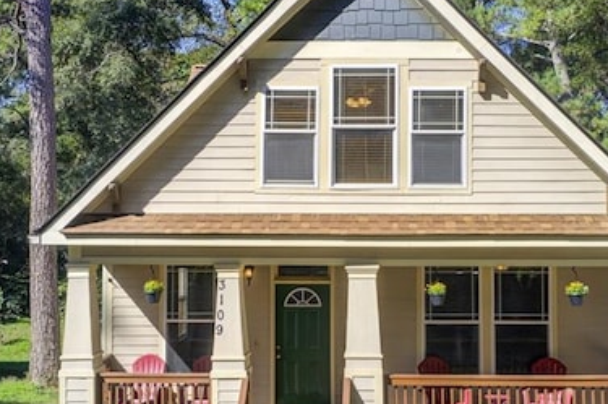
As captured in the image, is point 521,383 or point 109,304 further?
point 109,304

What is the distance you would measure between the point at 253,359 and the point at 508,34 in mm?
15519

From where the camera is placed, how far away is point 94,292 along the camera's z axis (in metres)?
9.97

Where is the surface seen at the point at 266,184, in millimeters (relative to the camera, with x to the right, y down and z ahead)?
(-542, -258, 10372)

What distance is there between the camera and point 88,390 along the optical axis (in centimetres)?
963

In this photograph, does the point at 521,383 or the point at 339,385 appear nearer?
the point at 521,383

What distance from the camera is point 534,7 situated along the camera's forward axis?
19.6 meters

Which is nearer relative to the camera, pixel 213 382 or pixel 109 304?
pixel 213 382

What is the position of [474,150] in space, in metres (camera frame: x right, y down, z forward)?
(2.48, -0.75, 10.26)

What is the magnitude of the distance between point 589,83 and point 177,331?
1520cm

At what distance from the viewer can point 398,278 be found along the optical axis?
11.2 m

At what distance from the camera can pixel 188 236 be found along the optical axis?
961 centimetres

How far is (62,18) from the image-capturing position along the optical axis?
2926 cm

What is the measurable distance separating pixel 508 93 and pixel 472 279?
3.00m

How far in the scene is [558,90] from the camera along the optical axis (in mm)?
21275

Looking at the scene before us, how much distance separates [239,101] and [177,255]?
8.00 feet

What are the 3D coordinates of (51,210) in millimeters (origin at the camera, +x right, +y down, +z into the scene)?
(-6215, 206, 17579)

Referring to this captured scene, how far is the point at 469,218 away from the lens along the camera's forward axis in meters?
10.0

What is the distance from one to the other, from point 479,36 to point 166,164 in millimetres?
4845

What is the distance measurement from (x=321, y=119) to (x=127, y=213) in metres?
3.15

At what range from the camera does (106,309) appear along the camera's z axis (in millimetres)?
11579
